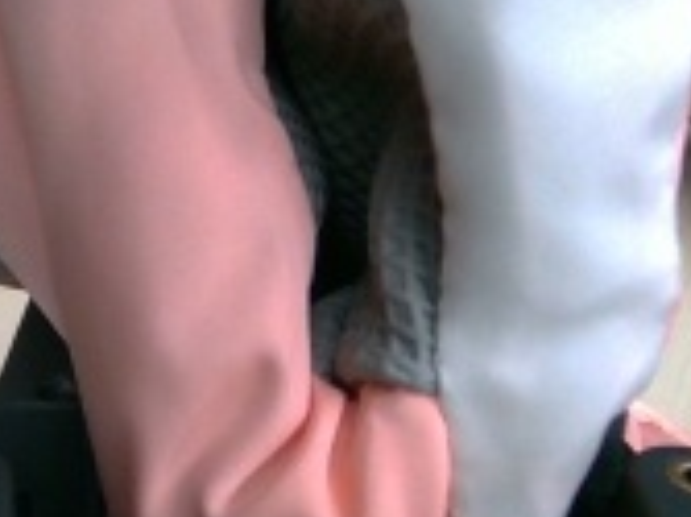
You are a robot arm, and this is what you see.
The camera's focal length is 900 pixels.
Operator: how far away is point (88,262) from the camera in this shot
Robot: 6.7 cm.
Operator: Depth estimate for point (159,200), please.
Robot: 6.5 cm.
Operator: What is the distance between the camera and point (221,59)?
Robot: 6.7 cm.
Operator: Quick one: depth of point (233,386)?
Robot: 6.7 cm.
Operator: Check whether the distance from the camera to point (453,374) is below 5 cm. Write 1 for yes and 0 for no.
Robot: 0
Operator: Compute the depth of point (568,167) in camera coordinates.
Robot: 6.6 cm.
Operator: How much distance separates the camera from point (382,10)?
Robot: 6.7 cm.
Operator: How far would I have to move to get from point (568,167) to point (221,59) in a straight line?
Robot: 2.6 cm.
